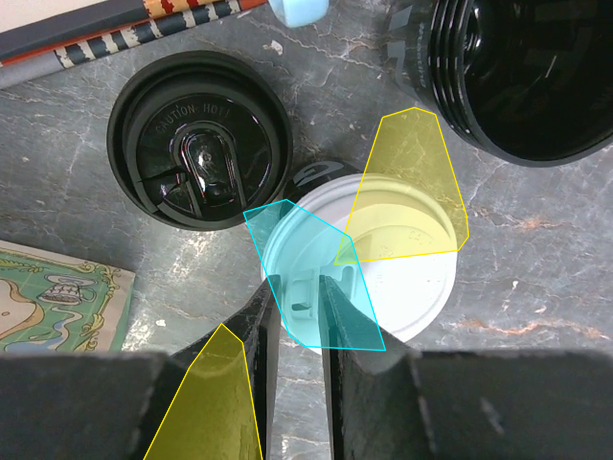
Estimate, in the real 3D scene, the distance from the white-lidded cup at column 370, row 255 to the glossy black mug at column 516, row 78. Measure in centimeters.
~12.1 cm

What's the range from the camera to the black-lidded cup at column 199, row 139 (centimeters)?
Roughly 17.2 cm from the viewpoint.

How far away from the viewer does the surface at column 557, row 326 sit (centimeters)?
35.0 cm, roughly.

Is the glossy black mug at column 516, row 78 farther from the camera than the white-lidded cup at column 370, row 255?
yes

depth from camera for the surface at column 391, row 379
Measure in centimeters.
That's 4.4 cm.

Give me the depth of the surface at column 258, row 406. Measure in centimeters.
9.8 cm, roughly.

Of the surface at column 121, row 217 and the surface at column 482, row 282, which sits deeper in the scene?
Probably the surface at column 482, row 282.

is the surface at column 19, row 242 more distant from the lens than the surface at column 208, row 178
yes

